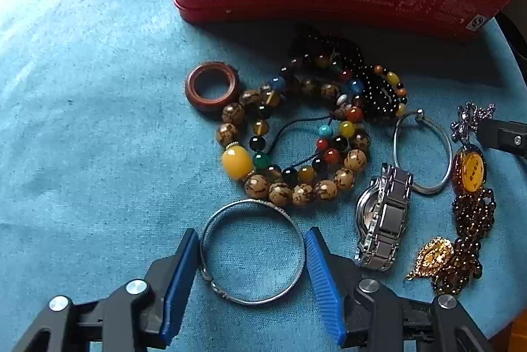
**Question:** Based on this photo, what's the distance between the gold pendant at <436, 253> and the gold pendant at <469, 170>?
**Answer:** About 6.0 centimeters

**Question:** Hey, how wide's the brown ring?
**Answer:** About 2.9 centimeters

